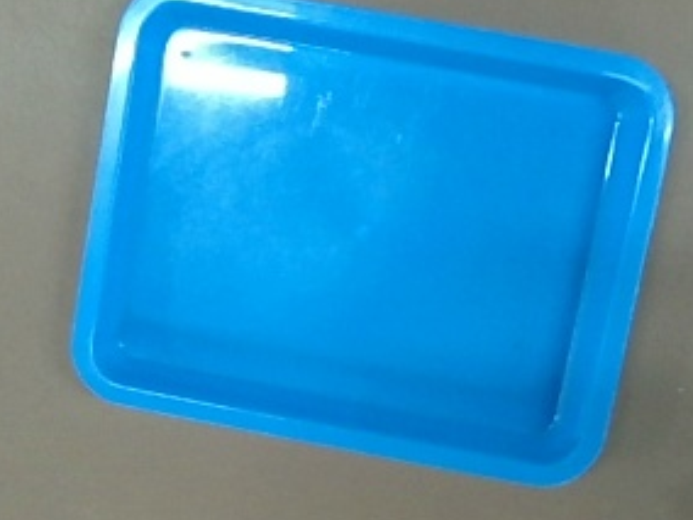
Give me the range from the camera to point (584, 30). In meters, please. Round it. 0.58 m
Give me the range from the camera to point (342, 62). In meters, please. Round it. 0.59 m
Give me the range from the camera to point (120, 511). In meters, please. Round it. 0.63 m
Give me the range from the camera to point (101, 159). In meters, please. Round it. 0.57 m
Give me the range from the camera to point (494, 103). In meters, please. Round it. 0.59 m
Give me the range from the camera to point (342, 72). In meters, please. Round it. 0.59 m
